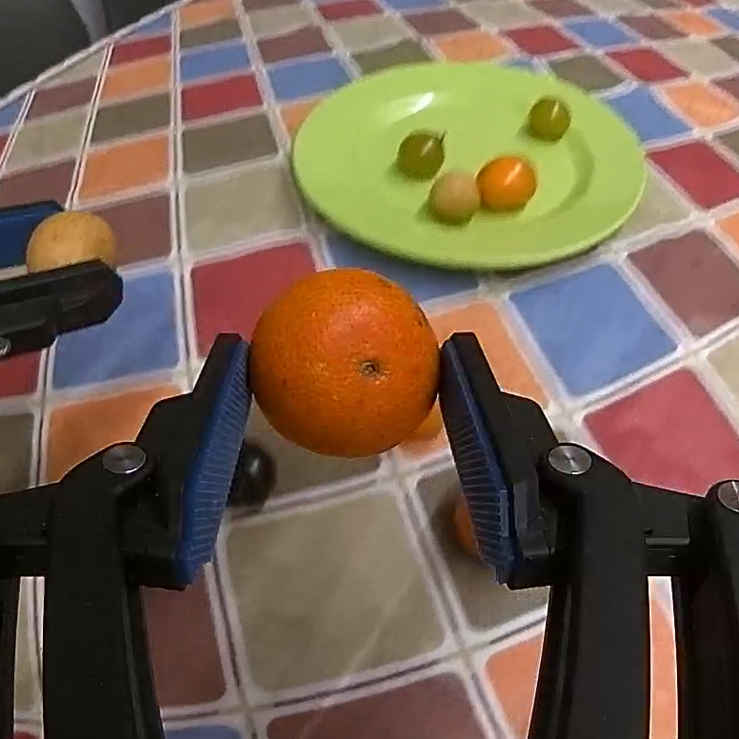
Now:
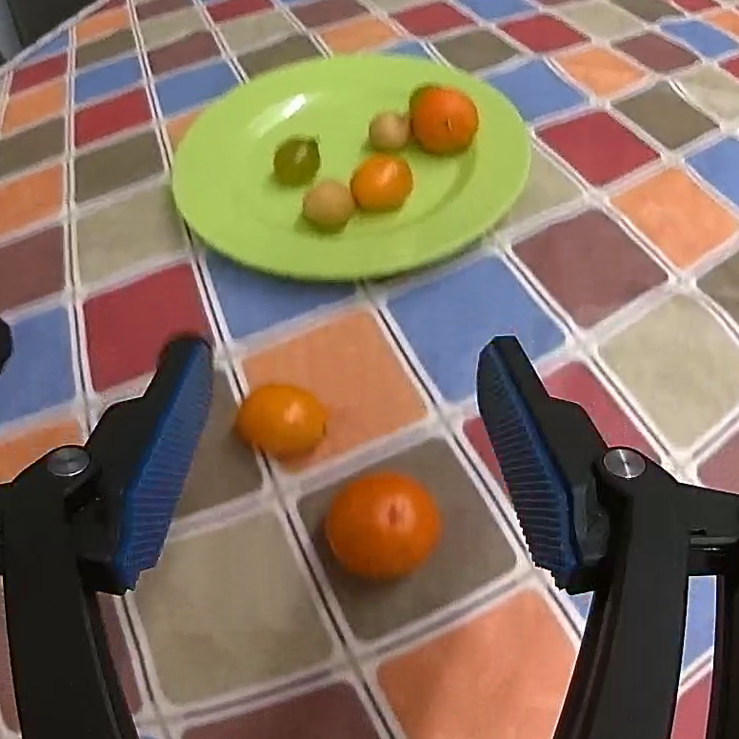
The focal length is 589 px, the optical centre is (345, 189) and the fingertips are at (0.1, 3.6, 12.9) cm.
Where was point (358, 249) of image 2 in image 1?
[482, 243]
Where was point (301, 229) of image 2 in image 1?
[425, 218]
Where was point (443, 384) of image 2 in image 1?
[566, 378]
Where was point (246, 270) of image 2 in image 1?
[369, 252]
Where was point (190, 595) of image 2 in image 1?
[289, 573]
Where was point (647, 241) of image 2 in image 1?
out of view
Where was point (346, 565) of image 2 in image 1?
[467, 549]
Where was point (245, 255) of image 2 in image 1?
[370, 237]
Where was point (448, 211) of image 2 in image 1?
[567, 216]
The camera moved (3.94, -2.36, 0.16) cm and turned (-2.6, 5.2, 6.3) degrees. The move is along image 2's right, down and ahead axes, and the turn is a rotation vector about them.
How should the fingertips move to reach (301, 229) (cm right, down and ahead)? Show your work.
Match in image 1: (425, 218)
Lens distortion: small
With the camera's turn undone = (425, 218) rotated by (2.6, -5.2, -6.3) degrees = (372, 185)
Disparity in x = 372 - 301 = 71 px
Pixels from centre = 372 - 345 = 27 px
Depth = (focal length × move right - pixels from centre × move ahead) / disparity = (589 × 3.94 - 27 × 0.16) / 71 = (2320.66 - 4.32) / 71 = 2316.34 / 71 = 32.6 cm
Right of the camera = (x - centre x) × depth / focal length = (301 - 345) × 32.6 / 589 = -2.4 cm
Down from the camera = (y - centre y) × depth / focal length = (229 - 189) × 32.6 / 589 = 2.2 cm
From the fingertips = (right, down, depth) - fingertips = (-2.4, 2.2, 32.6) - (0.1, 3.6, 12.9) = (-2.5, -1.4, 19.7) cm
Between the fingers? no
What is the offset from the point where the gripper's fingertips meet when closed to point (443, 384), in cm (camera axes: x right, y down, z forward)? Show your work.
Match in image 1: (566, 378)
Lens distortion: too large to triangulate
Depth by eye ≈ 25.0 cm
Right of the camera ≈ 4.4 cm
Down from the camera ≈ 8.7 cm
From the fingertips = (right, down, depth) - fingertips = (4.4, 8.7, 25.0) - (0.1, 3.6, 12.9) = (4.3, 5.1, 12.1) cm
Between the fingers? no
